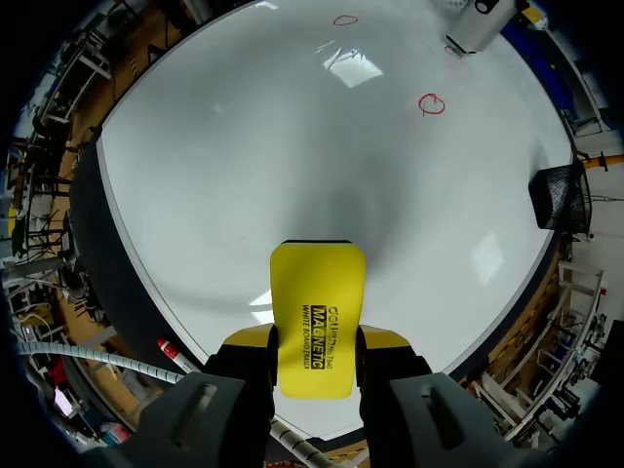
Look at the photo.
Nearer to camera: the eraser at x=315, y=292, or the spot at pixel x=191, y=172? the eraser at x=315, y=292
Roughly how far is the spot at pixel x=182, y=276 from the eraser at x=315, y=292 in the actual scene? 0.149 meters
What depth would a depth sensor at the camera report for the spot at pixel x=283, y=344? 0.095 meters
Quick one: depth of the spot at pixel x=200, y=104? 0.154 meters
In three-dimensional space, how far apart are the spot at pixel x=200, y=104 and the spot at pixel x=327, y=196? 0.167 meters
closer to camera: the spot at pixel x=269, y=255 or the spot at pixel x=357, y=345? the spot at pixel x=357, y=345
